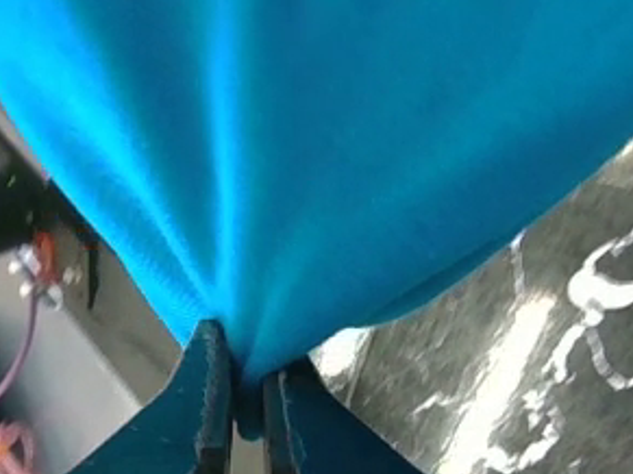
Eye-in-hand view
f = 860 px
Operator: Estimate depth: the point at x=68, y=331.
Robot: 0.700 meters.
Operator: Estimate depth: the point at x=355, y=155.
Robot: 0.140 meters.
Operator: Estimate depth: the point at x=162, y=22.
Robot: 0.151 meters.
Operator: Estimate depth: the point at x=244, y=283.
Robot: 0.129 meters.
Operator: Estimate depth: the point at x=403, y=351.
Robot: 0.379 meters.
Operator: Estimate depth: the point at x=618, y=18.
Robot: 0.150 meters.
